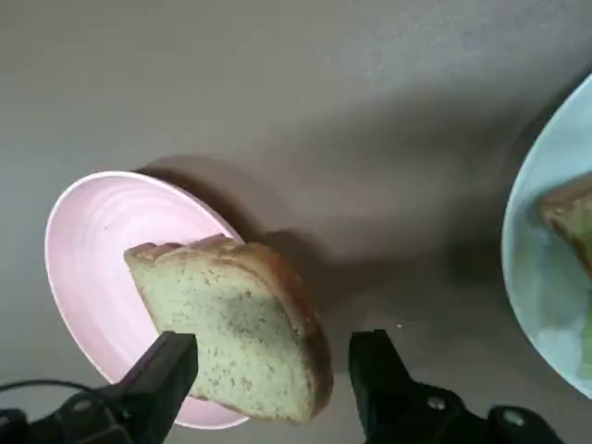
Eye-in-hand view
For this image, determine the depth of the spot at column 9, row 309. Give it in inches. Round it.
Depth: 15 inches.
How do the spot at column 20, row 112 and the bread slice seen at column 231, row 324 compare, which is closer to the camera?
The nearer one is the bread slice seen at column 231, row 324.
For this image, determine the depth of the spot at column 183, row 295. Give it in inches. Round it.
8 inches or so.
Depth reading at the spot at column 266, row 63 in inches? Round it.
The camera is 7 inches from the spot at column 266, row 63.
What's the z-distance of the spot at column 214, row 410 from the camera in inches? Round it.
Roughly 10 inches from the viewpoint.
